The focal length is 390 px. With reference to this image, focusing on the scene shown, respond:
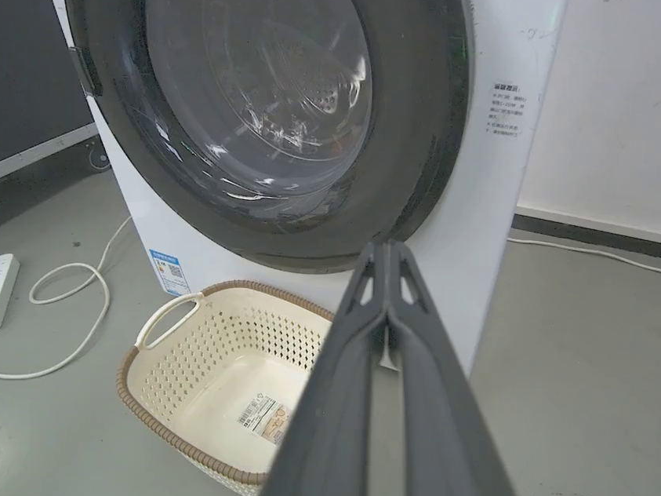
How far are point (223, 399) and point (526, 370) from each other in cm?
51.3

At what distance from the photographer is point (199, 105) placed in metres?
0.531

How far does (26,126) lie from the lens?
3.502 ft

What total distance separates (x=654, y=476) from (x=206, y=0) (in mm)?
857

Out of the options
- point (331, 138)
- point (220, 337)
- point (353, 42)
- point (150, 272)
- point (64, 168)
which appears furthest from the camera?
point (64, 168)

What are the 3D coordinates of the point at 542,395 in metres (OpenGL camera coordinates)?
(0.351, -0.245, -0.604)

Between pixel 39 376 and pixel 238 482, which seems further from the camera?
pixel 39 376

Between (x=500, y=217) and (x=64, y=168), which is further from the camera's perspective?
(x=64, y=168)

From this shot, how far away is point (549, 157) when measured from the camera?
818 millimetres

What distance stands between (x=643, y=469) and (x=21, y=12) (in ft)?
5.219

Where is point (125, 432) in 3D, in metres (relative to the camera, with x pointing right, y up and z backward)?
(-0.309, -0.279, -0.620)

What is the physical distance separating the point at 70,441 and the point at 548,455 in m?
0.710

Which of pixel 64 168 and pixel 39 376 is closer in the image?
pixel 39 376

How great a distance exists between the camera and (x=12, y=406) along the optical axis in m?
0.672

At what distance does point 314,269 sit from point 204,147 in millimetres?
229

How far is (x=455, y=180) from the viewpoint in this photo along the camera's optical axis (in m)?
0.386

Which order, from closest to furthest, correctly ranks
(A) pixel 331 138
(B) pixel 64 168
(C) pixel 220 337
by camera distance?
1. (A) pixel 331 138
2. (C) pixel 220 337
3. (B) pixel 64 168

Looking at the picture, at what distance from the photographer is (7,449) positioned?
0.613 metres

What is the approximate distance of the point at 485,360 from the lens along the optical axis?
665 millimetres

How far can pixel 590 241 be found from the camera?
87.2 centimetres

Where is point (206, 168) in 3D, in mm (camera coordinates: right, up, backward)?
(-166, 108, -535)

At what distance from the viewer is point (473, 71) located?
0.303 m

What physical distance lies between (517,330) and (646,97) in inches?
20.78
